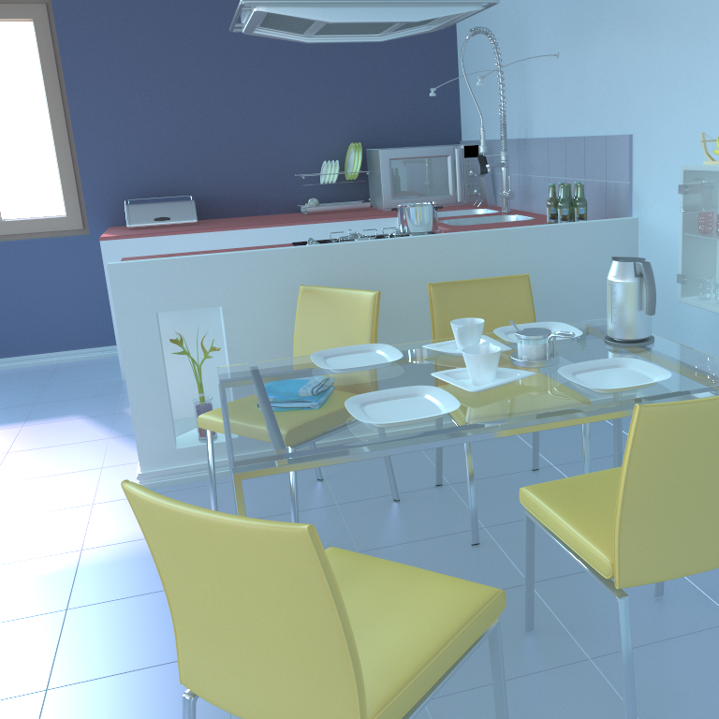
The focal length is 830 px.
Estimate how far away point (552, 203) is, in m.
3.44
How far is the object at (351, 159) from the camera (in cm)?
492.8
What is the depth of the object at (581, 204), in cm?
338.9
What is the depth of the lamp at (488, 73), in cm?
375.5
